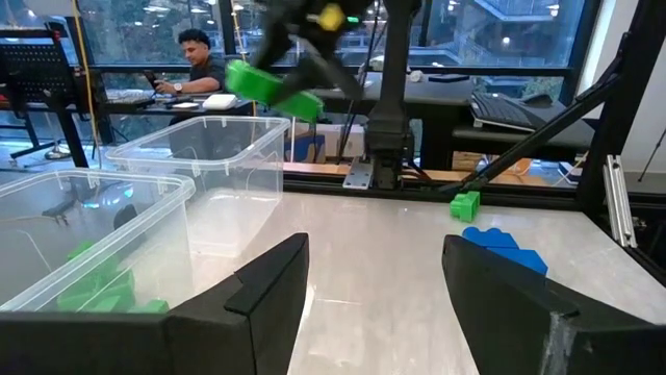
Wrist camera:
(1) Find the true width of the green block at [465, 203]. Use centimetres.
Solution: 4.9 centimetres, roughly.
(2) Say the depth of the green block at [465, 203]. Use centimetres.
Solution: Estimated at 56.6 centimetres.
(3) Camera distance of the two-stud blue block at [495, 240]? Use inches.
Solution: 18.0 inches from the camera.
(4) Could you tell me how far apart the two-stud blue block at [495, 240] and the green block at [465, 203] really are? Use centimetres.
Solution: Looks like 11.7 centimetres.
